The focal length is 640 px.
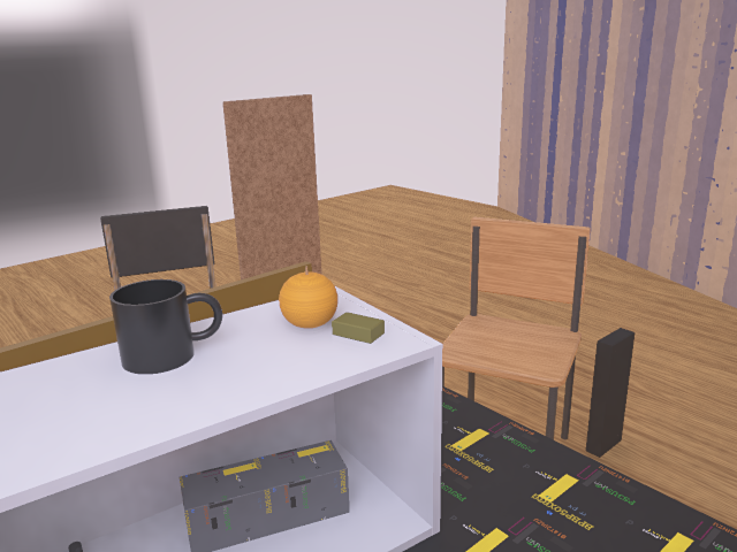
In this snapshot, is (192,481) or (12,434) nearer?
(12,434)

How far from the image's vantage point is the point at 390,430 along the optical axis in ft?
2.811

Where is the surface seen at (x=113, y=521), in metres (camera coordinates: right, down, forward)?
(-0.330, 0.318, 0.827)

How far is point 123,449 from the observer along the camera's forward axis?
562 millimetres

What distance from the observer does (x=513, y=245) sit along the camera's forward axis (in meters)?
2.334

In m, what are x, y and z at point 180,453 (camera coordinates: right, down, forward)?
(-0.252, 0.238, 0.855)

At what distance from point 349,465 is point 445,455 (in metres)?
0.150

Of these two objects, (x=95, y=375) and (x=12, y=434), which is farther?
(x=95, y=375)

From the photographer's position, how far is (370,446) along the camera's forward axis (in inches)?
36.07

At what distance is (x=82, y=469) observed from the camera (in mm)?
536

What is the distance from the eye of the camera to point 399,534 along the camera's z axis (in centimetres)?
81.2

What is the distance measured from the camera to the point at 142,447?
563mm

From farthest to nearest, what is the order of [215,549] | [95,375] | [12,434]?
[215,549] → [95,375] → [12,434]

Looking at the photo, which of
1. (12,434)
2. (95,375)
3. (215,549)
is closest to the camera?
(12,434)

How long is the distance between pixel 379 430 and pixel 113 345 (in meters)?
0.366

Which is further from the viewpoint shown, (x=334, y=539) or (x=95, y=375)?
(x=334, y=539)

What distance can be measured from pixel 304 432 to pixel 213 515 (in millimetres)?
218

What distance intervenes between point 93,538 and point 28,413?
28.2 centimetres

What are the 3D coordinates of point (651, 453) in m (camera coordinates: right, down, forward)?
(1.055, 0.664, 2.384)

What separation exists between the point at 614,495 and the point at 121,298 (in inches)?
27.58

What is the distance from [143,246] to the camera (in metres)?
2.623

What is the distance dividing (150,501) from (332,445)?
0.251 m

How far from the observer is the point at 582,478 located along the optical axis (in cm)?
92.3
